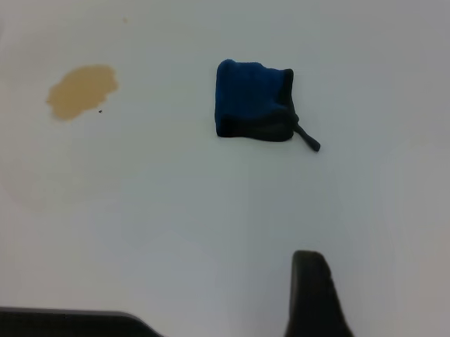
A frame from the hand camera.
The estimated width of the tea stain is 0.090 metres.
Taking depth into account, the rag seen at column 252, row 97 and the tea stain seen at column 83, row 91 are 0.219 metres apart.
